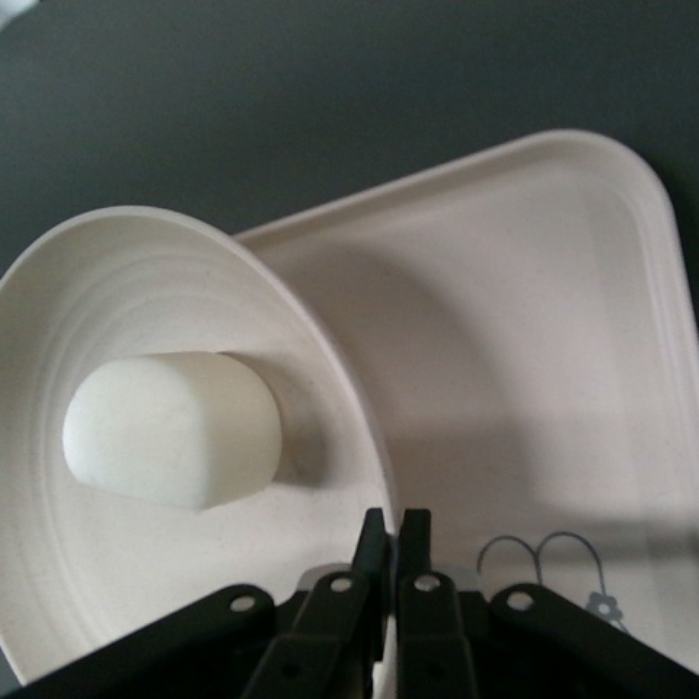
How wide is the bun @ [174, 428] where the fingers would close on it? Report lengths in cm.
4.4 cm
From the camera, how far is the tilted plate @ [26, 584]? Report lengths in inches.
8.7 in
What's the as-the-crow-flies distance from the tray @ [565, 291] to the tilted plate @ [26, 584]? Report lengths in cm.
23.5 cm
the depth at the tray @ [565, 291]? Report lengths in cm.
17.5 cm
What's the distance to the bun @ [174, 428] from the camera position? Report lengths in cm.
15.7 cm
